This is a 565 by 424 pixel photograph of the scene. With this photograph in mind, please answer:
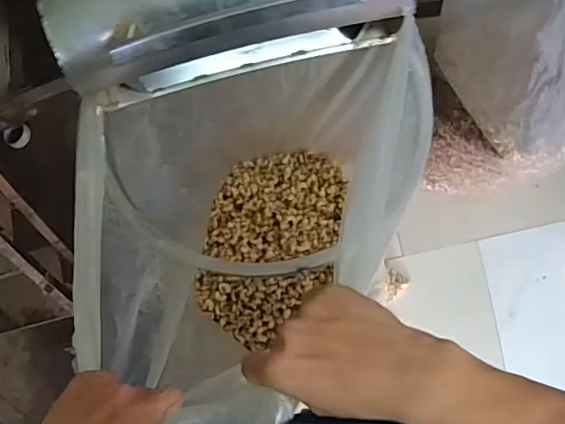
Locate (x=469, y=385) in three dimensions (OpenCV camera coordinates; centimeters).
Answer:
(12.2, 10.7, 31.3)

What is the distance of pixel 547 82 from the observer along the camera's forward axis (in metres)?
0.830

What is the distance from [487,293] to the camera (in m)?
1.431

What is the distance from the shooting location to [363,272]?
40.2 centimetres

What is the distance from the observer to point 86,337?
41.8cm

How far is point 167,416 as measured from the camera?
370 mm

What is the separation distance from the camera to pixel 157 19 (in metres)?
0.409

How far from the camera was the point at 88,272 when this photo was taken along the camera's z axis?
44.8 centimetres

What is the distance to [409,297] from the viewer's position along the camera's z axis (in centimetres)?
141.5

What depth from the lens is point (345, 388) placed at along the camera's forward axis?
0.318 meters
